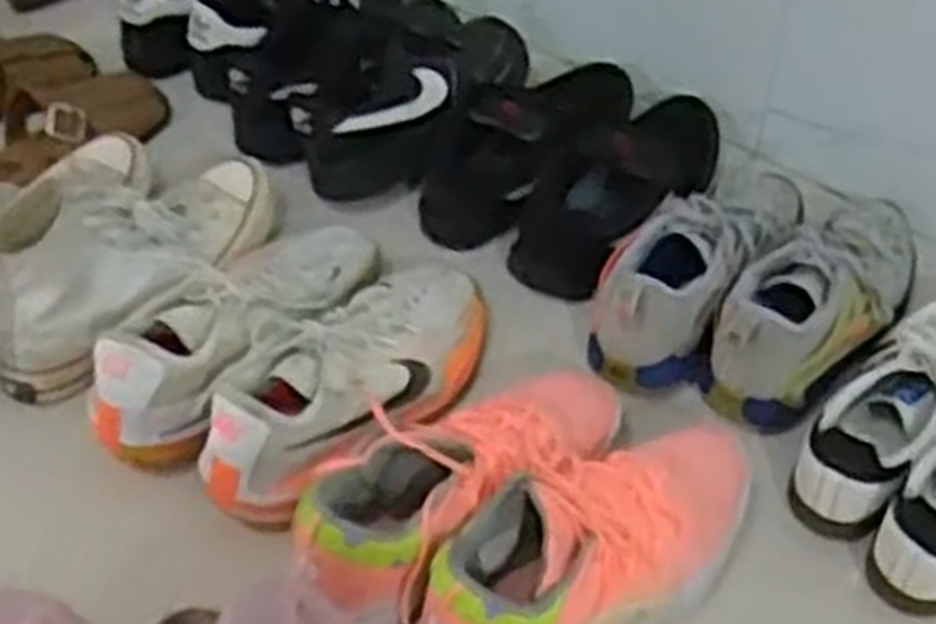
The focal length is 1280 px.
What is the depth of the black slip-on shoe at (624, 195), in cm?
125.1
